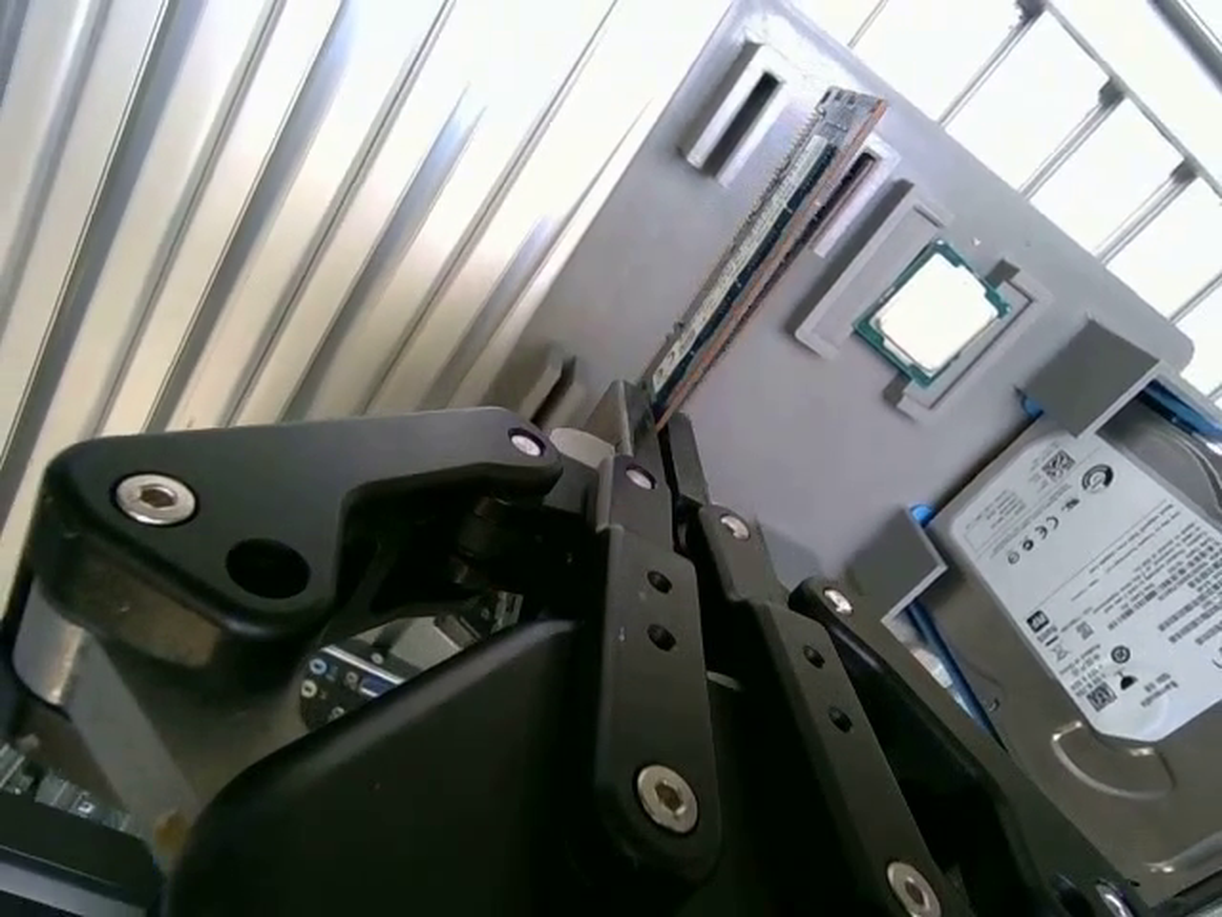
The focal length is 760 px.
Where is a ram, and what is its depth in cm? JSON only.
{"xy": [764, 220], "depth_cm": 14.2}
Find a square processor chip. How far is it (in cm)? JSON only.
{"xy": [940, 308], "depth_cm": 24.5}
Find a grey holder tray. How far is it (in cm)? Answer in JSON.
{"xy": [764, 438], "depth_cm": 28.1}
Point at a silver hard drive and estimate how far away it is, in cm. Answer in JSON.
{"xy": [1096, 574], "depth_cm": 22.6}
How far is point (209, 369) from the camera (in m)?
0.27
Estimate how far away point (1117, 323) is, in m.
0.26
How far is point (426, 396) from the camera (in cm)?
27.6
